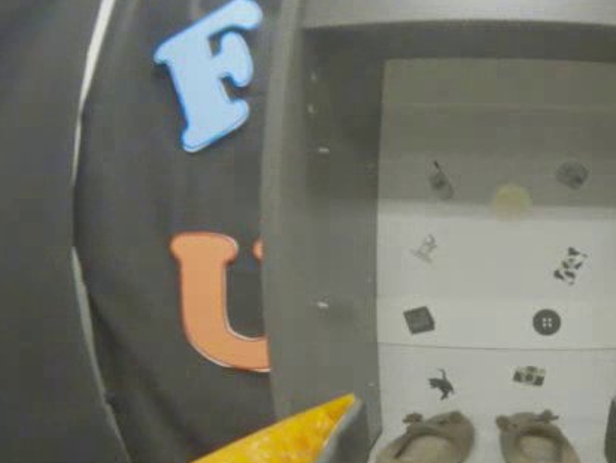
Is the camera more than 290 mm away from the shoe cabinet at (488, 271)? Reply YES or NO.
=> YES
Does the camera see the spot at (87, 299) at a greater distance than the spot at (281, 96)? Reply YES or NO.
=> YES
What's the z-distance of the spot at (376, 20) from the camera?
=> 388 mm
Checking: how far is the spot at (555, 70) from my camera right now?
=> 565 mm
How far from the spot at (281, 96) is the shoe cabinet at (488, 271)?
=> 380 mm
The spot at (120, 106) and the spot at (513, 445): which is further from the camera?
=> the spot at (120, 106)
